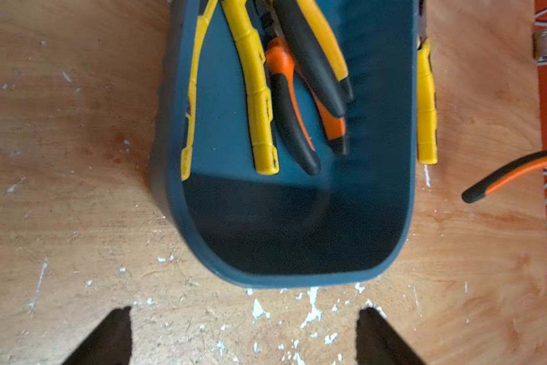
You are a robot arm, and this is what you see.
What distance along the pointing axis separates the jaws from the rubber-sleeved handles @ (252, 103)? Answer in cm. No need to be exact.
13
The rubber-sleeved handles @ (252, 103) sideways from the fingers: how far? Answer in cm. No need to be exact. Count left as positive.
-1
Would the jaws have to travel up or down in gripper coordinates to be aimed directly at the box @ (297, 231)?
down
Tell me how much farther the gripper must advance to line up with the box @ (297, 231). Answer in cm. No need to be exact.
11
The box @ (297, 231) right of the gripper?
yes
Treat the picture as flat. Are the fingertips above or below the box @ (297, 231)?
below
